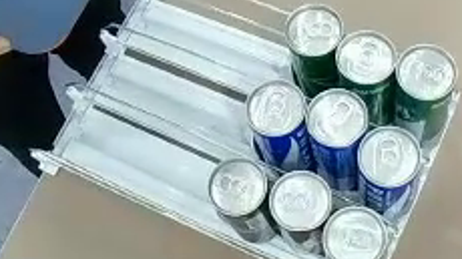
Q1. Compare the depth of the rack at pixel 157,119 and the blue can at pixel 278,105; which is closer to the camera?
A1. the blue can

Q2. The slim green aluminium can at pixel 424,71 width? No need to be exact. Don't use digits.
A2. five centimetres

